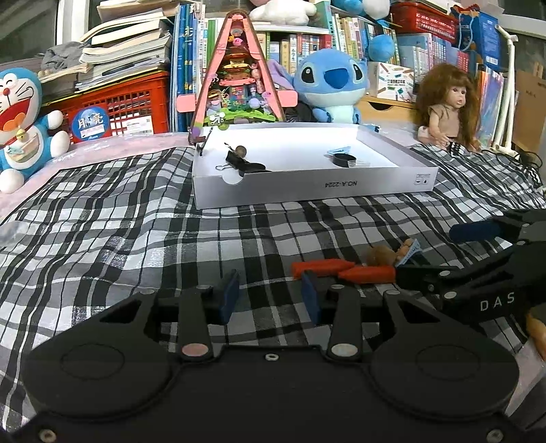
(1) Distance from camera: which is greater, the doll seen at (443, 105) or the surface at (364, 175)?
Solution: the doll seen at (443, 105)
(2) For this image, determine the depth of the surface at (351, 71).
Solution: about 395 millimeters
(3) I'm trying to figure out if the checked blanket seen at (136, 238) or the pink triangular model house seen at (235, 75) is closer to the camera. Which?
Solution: the checked blanket
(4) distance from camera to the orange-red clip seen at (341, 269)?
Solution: about 169 millimeters
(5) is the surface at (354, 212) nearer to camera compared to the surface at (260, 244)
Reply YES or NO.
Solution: NO
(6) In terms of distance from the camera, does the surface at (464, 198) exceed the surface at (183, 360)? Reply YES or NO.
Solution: YES
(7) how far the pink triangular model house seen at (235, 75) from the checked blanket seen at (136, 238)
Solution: about 335 millimeters
